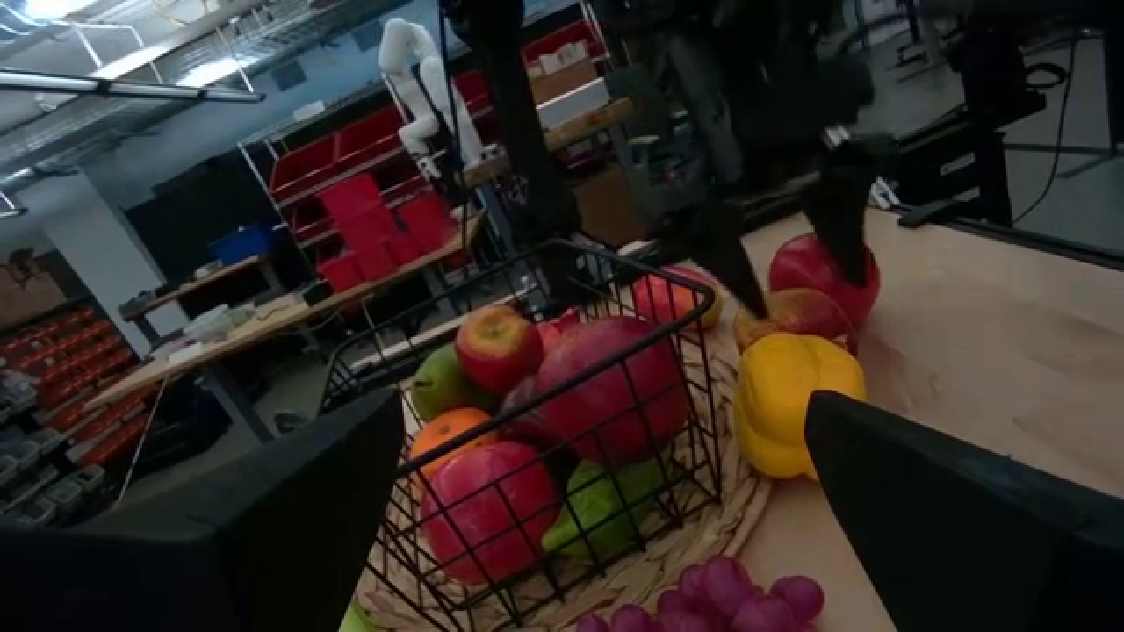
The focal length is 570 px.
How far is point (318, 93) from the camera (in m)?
4.598
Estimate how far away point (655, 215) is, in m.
0.359
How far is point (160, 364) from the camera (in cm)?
248.8
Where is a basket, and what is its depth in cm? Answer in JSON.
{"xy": [536, 597], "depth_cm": 31.5}
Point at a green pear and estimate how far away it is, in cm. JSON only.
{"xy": [443, 392], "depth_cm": 43.6}
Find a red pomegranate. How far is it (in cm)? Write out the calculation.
Pixel: (485, 481)
Edge pixels: (428, 544), (552, 482)
Size in the image = √((552 − 428)² + (544 − 482)²) = 139 px
Physical size ≈ 7.5 cm
Distance = focal length × physical size ÷ size in the image = 570 × 7.5 ÷ 139 = 30.8 cm
